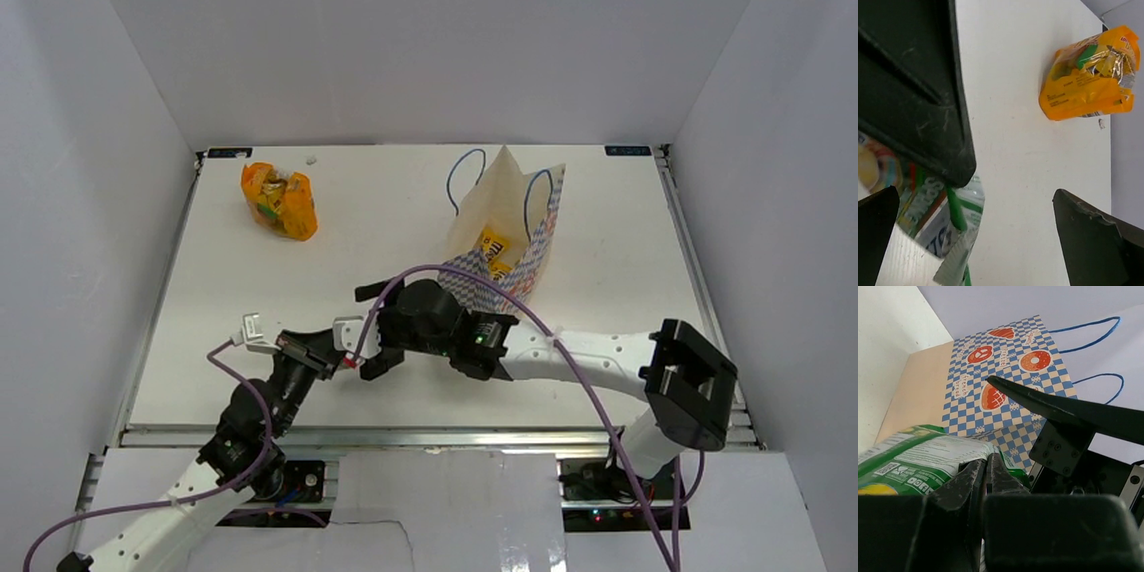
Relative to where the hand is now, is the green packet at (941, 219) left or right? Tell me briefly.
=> For alignment with the green packet at (941, 219), the direction of travel is left.
